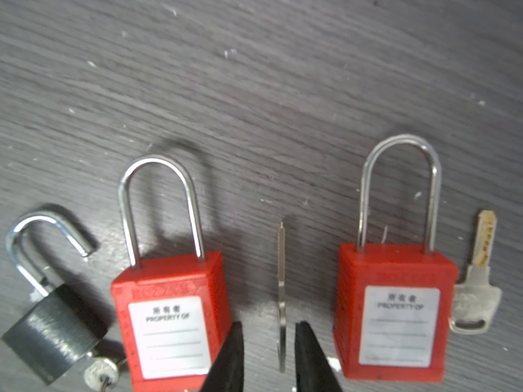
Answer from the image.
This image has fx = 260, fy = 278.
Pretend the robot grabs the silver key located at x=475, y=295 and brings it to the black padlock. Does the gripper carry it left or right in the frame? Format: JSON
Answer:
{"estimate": "left"}
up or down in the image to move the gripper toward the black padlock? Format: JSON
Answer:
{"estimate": "down"}
